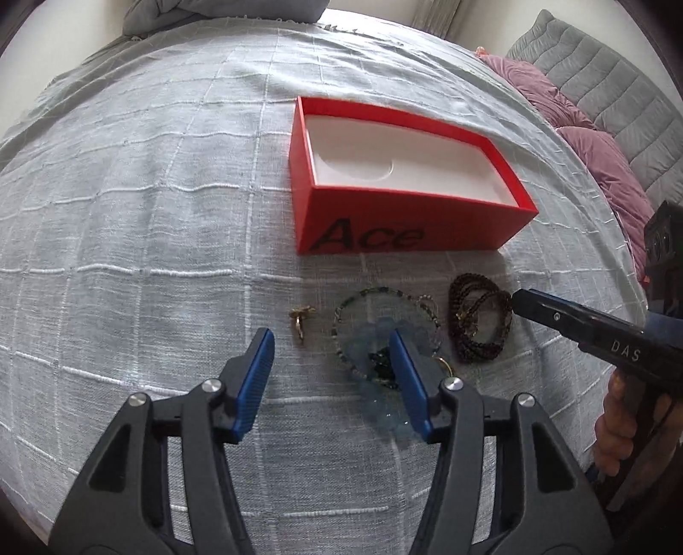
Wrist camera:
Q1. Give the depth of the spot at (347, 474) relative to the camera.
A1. Close to 10.6 cm.

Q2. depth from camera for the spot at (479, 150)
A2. It's 19.8 cm away.

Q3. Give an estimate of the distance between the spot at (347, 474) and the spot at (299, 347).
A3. ~7.6 cm

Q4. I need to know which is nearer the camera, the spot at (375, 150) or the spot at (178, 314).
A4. The spot at (178, 314) is closer.

